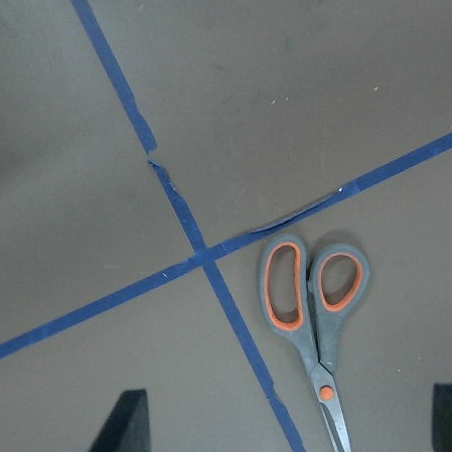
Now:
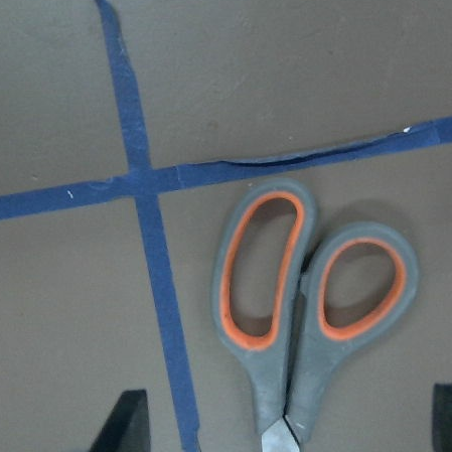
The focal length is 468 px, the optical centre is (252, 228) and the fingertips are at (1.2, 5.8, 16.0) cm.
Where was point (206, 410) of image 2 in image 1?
[275, 372]
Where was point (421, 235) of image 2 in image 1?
[364, 243]
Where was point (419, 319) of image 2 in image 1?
[376, 287]
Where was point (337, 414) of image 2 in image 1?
[348, 351]
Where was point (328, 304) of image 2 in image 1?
[325, 293]
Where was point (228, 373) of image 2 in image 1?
[281, 347]
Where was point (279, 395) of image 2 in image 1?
[313, 350]
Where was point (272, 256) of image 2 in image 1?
[288, 277]
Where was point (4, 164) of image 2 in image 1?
[121, 269]
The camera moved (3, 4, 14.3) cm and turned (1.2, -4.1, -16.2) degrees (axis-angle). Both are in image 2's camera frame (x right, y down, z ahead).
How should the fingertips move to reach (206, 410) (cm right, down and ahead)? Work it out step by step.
Match in image 1: (275, 372)
Lens distortion: small
Without the rotation = (275, 372) rotated by (-1.2, 4.1, 16.2) degrees = (266, 389)
Shift in x = 266 − 206 = 60 px
Pixels from centre = 266 − 252 = 14 px
Depth = (focal length × move right − pixels from centre × move ahead) ÷ shift = (468 × 3 − 14 × 14.3) ÷ 60 = (1404 − 200.2) ÷ 60 = 1203.8 ÷ 60 = 20.1 cm
Right of the camera = (x − centre x) × depth ÷ focal length = (206 − 252) × 20.1 ÷ 468 = -2.0 cm
Down from the camera = (y − centre y) × depth ÷ focal length = (410 − 228) × 20.1 ÷ 468 = 7.8 cm
Offset = (right, down, depth) − fingertips = (-2.0, 7.8, 20.1) − (1.2, 5.8, 16.0) = (-3.2, 2.0, 4.1) cm
Between the fingers? no
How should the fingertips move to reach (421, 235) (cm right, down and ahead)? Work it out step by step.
Match in image 1: (364, 243)
Lens distortion: small
Without the rotation = (364, 243) rotated by (-1.2, 4.1, 16.2) degrees = (390, 289)
Shift in y = 289 − 235 = 54 px
Pixels from centre = 289 − 228 = 61 px
Depth = (focal length × move down − pixels from centre × move ahead) ÷ shift = (468 × 4 − 61 × 14.3) ÷ 54 = (1872 − 872.3) ÷ 54 = 999.7 ÷ 54 = 18.5 cm
Right of the camera = (x − centre x) × depth ÷ focal length = (421 − 252) × 18.5 ÷ 468 = 6.7 cm
Down from the camera = (y − centre y) × depth ÷ focal length = (235 − 228) × 18.5 ÷ 468 = 0.3 cm
Offset = (right, down, depth) − fingertips = (6.7, 0.3, 18.5) − (1.2, 5.8, 16.0) = (5.5, -5.5, 2.5) cm
Between the fingers? no
